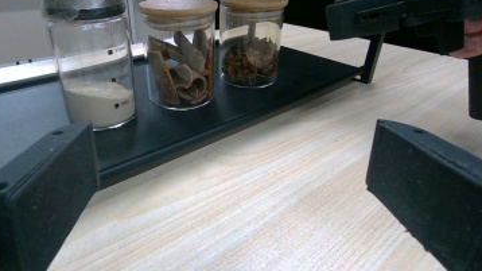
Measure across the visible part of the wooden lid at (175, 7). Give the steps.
True size ≈ 6.2 cm
Edge pixels: (140, 7), (217, 7)
Apparent size = 217 - 140 = 77 px
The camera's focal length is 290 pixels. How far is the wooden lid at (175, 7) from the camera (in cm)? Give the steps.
Depth = focal length · true size / apparent size = 290 · 6.2 / 77 = 23.4 cm
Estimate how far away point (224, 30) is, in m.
0.293
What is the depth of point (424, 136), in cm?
7.0
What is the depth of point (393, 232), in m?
0.159
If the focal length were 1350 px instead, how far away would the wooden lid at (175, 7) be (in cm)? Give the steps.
Depth = focal length · true size / apparent size = 1350 · 6.2 / 77 = 108.7 cm
